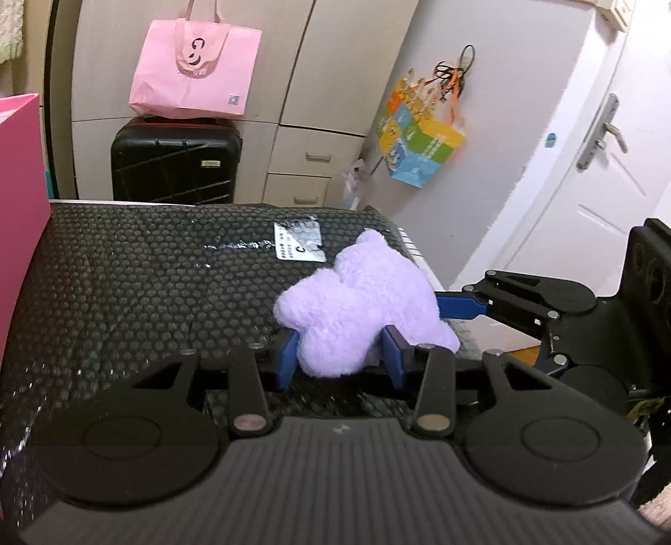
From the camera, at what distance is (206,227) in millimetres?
241

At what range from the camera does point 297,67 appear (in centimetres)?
83.2

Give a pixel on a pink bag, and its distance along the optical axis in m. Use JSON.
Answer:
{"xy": [195, 71], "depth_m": 0.623}

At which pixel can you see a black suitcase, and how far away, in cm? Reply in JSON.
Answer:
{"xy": [176, 164], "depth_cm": 67.8}

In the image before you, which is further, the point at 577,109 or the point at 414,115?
the point at 414,115

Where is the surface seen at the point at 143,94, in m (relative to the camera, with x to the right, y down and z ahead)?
(-0.484, -0.407, 0.583)

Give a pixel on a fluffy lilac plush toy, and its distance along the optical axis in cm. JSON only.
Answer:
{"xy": [357, 302], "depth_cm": 15.8}

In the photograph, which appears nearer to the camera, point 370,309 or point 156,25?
point 370,309

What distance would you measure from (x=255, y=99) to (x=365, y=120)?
40.6cm

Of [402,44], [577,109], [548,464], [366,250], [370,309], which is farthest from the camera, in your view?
[402,44]

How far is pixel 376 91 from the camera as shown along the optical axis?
988 mm

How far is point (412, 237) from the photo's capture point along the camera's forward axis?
35.48 inches

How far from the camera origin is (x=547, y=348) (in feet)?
0.45

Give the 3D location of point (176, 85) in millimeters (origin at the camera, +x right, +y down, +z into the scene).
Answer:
(-403, -433, 615)

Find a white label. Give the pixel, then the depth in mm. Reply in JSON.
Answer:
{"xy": [298, 247], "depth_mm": 254}

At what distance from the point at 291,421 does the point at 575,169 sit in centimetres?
80.6

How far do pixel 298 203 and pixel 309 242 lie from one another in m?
0.98

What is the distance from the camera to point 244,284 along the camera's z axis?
0.21 meters

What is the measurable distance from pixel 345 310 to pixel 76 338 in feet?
0.54

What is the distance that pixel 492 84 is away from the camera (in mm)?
602

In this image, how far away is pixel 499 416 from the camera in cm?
5.6
